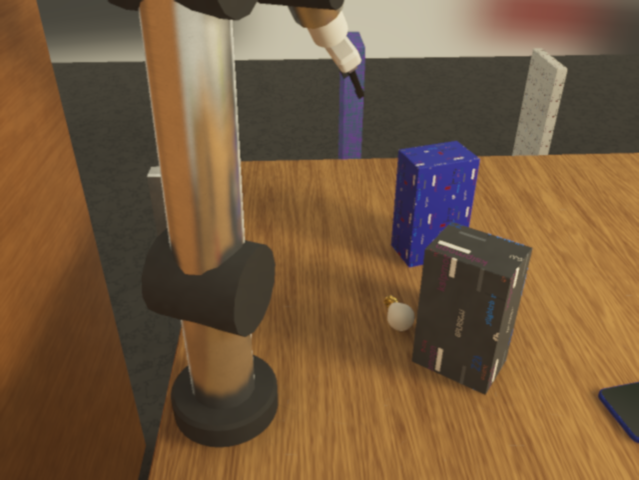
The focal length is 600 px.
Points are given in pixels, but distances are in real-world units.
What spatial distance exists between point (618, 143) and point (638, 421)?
321.5 centimetres

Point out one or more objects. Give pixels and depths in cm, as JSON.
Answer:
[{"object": "box", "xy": [431, 195], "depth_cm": 86.2}]

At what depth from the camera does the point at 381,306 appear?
2.777 feet

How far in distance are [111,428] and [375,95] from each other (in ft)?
10.509

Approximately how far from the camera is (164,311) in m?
0.579

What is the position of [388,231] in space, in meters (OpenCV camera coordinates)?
(0.117, -0.014, 1.011)

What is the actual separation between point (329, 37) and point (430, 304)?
367 millimetres

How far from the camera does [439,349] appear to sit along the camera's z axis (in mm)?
718

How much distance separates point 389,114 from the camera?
384.4 cm

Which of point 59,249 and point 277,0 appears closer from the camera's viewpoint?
point 277,0

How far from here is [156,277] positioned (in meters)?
0.561

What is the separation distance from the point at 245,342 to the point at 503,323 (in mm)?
283

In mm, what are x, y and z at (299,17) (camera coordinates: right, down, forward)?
(-25, -273, 736)

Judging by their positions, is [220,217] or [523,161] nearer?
[220,217]

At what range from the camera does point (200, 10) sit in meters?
0.429

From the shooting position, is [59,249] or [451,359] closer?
[451,359]

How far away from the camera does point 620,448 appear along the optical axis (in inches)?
25.48

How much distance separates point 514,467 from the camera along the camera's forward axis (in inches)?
24.71
